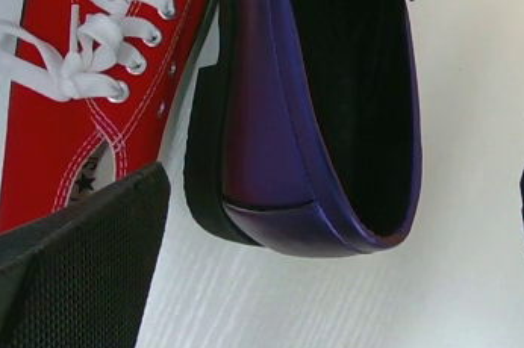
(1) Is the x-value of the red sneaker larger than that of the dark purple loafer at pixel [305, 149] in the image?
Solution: No.
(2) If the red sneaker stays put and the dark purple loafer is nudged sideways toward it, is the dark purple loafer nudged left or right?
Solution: Left.
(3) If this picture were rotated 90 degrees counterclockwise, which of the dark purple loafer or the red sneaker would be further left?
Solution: The red sneaker.
